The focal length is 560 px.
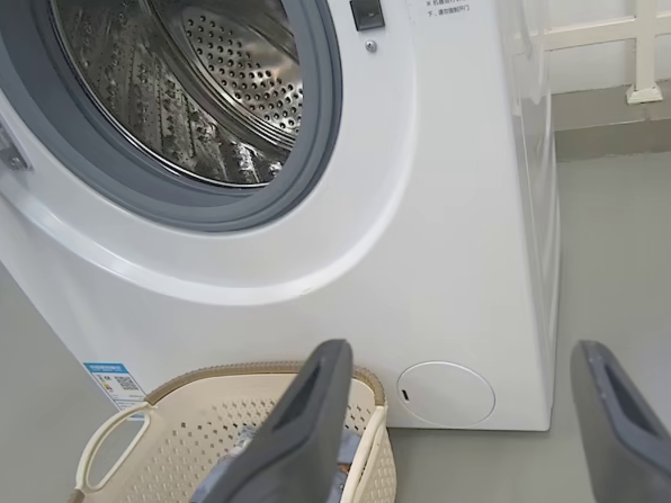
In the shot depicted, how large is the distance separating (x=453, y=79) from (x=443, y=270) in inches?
6.52

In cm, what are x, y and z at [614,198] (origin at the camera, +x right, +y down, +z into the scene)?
(48.8, -9.4, 92.0)

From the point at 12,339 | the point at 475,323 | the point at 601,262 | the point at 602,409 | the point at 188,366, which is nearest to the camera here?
the point at 602,409

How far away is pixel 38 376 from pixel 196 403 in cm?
46.8

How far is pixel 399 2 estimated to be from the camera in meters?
0.382

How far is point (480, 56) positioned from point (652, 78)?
2.913ft

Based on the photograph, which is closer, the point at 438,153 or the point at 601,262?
the point at 438,153

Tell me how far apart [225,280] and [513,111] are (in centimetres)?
34.1

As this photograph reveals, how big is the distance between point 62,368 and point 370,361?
2.088 ft

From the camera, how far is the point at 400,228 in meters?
0.469

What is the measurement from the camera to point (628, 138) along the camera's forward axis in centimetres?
101.8

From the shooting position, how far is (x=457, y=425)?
0.586m

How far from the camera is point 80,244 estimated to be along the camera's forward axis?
24.56 inches

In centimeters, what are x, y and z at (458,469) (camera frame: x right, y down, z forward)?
(13.0, 23.3, 57.4)

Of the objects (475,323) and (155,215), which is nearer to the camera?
(475,323)

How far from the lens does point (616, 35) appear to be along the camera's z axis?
3.393 ft

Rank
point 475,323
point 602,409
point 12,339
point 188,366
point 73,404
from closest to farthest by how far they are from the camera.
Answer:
point 602,409, point 475,323, point 188,366, point 73,404, point 12,339

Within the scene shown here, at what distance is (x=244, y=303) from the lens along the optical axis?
1.923 ft

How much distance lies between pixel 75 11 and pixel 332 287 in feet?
1.116

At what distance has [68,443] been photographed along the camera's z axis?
2.706 feet

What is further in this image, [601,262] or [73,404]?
[73,404]

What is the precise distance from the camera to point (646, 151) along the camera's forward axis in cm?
101.8

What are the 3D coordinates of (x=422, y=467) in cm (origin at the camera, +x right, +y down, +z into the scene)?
(9.4, 23.5, 59.2)
